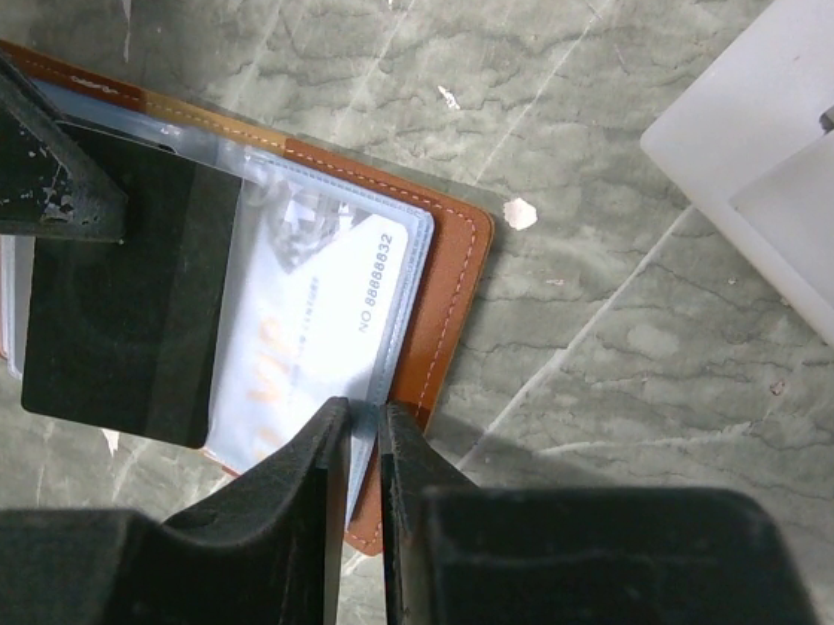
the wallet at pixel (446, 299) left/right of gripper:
Right
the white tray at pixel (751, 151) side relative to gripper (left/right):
Right
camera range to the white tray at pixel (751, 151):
7.4 cm
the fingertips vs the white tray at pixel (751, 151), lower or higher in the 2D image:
Lower
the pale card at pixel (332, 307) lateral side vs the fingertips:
Left
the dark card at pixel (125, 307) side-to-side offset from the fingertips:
7.0 cm left
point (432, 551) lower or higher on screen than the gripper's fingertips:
Lower
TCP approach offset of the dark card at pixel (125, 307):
2.8 cm
